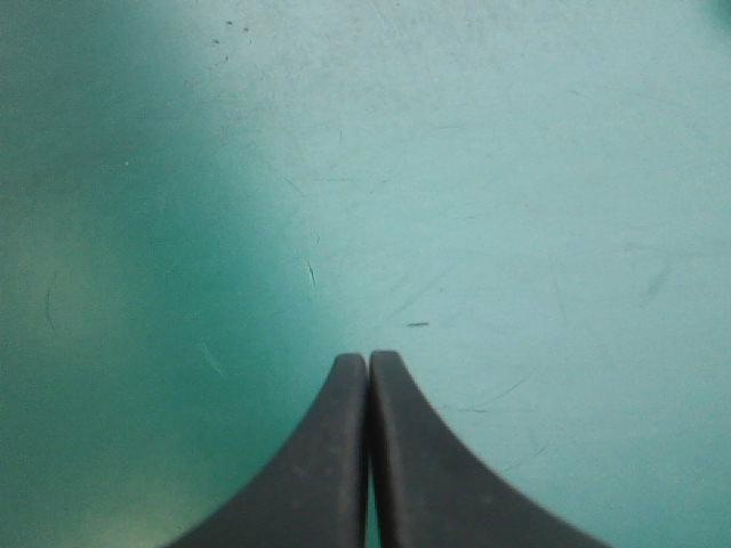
Input: Tell me which of the spot at pixel x=512, y=500 and the spot at pixel x=529, y=55 sits nearer to the lens.
Output: The spot at pixel x=512, y=500 is closer.
Input: whats closer to the camera the spot at pixel x=18, y=202 or the spot at pixel x=501, y=488
Output: Looks like the spot at pixel x=501, y=488.
Input: If you measured straight from the spot at pixel x=523, y=392 to the spot at pixel x=529, y=55 with a ruler, what would you get?
Output: 6.0 inches
Input: What's the distance from my viewpoint to the spot at pixel x=138, y=389?
Output: Close to 8.6 inches.
Input: So how far away from us is the spot at pixel x=626, y=292 in this picture?
Output: Around 8.8 inches.
Input: How far is the spot at pixel x=523, y=392 from where the picture was taken?
Output: 8.3 inches from the camera.
Input: Tell me how far it is between the spot at pixel x=138, y=389 and the spot at pixel x=626, y=292.
Output: Roughly 7.6 inches.
